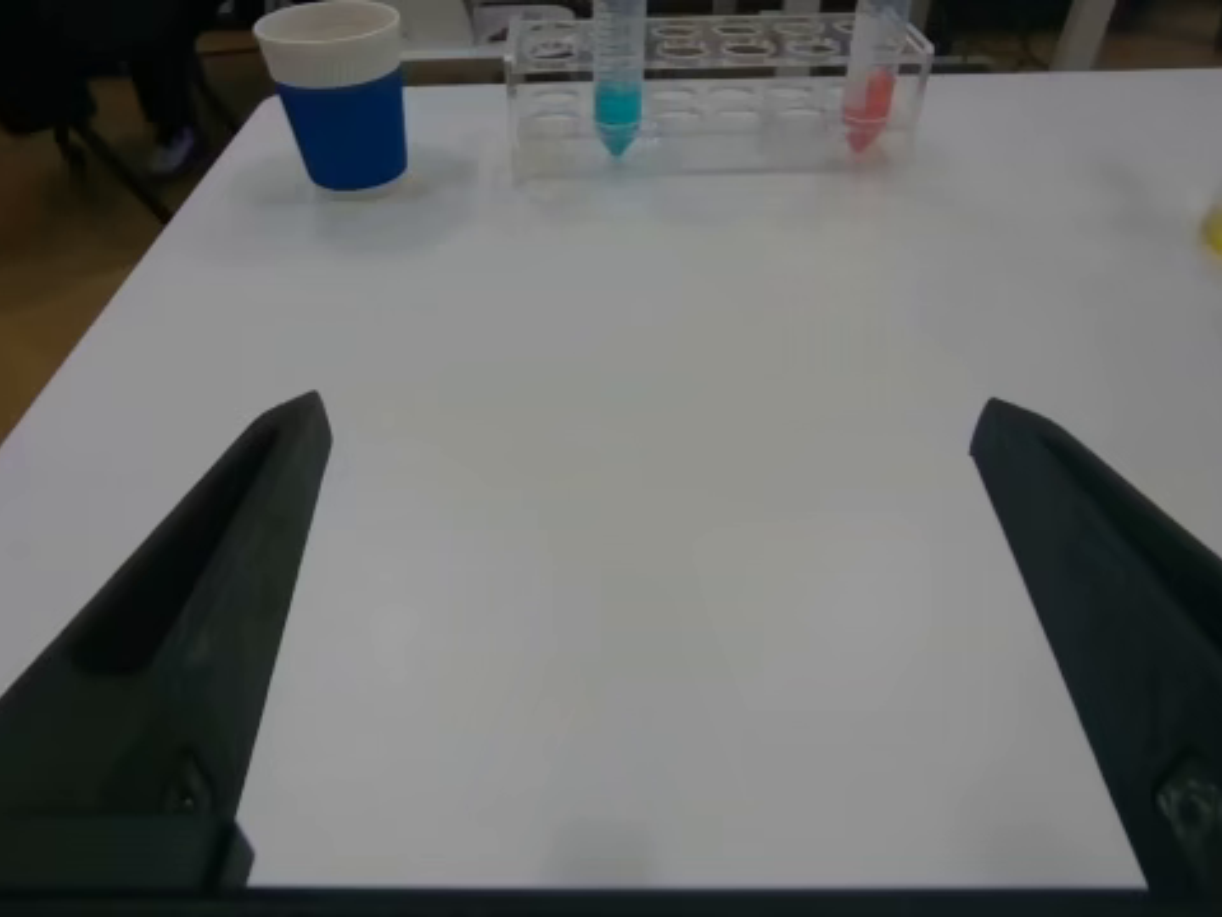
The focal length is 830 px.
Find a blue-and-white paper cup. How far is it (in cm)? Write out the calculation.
Location: (342, 154)
Edges: (284, 99), (401, 94)
Span in the image = sqrt((401 - 284)^2 + (99 - 94)^2) = 117 px
Actual span: about 6.3 cm
Depth = focal length * actual span / span in the image = 830 * 6.3 / 117 = 44.7 cm
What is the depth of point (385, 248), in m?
0.442
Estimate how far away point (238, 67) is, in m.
2.798
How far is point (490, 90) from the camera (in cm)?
60.2
